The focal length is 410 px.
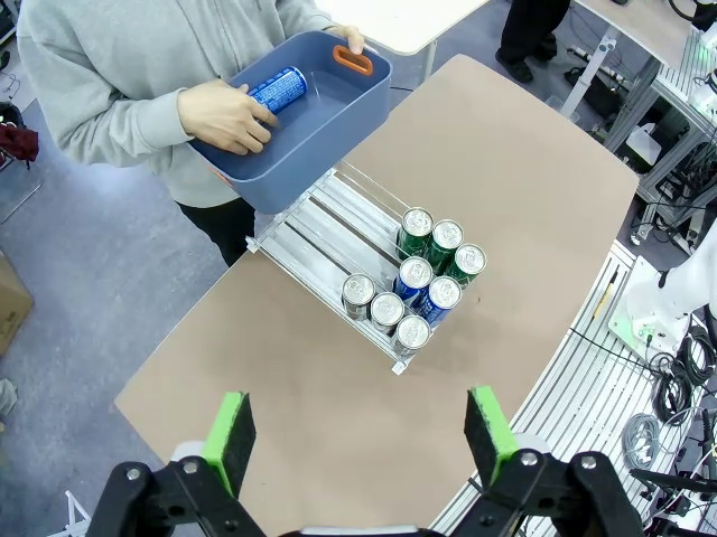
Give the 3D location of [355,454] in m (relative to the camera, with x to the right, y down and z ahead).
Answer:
(-0.007, 0.320, 0.654)

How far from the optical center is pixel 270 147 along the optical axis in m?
0.584

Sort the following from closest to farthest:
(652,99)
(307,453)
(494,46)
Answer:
(307,453) → (652,99) → (494,46)

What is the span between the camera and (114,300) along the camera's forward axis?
1637mm

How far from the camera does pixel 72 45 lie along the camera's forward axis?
1.255 ft

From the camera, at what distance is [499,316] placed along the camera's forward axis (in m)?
0.737

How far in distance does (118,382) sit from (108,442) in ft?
0.934

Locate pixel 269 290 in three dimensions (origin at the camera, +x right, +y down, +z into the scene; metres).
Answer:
(-0.171, 0.036, 0.748)

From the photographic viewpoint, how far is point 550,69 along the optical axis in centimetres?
218.2

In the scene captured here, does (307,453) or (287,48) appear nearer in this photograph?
(287,48)

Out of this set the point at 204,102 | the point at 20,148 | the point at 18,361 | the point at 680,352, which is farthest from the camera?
the point at 20,148

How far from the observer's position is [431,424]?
2.206 ft

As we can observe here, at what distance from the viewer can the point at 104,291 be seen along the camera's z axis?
1.649 m

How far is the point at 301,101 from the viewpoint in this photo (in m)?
0.617

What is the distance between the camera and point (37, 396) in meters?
1.452

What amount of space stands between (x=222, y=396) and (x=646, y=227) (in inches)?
79.96

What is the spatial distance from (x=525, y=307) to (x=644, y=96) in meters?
1.354

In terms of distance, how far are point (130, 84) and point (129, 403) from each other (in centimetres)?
57.5

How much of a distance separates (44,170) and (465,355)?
255.2 cm

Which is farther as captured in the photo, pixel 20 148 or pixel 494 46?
pixel 494 46

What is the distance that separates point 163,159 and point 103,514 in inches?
27.26

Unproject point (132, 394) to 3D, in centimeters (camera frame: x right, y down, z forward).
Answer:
(-44.2, 24.0, 67.4)

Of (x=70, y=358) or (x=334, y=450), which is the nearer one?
(x=334, y=450)
